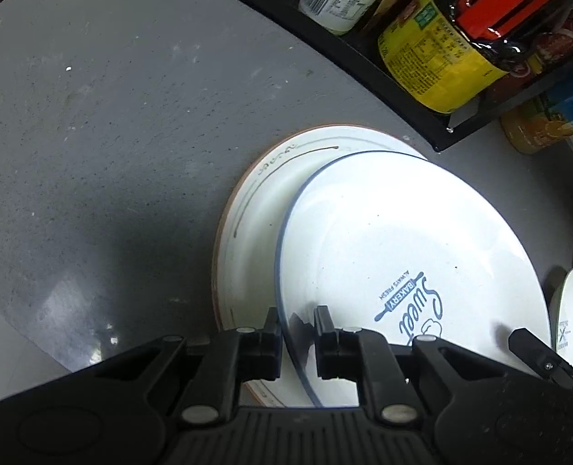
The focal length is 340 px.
Need the farther of pixel <413, 433> and pixel <503, 136> from the camera. -> pixel <503, 136>
What is the distance between pixel <413, 433> and pixel <291, 76>, measured point to point? Report lengths in cm. Say it as you would aloud. -> twenty-five centimetres
what is distance of pixel <433, 244> to the camera
Report lengths in cm. Say it as you would aloud. -> twenty-one centimetres
